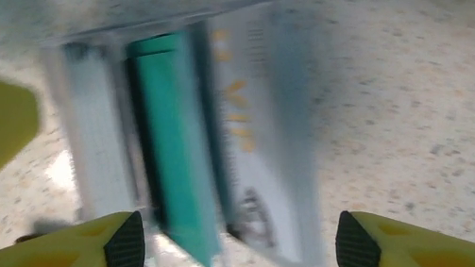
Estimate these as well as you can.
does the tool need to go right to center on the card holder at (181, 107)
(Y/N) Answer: N
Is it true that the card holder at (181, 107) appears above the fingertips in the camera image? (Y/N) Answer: Y
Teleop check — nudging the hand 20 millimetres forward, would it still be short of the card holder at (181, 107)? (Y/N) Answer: Y
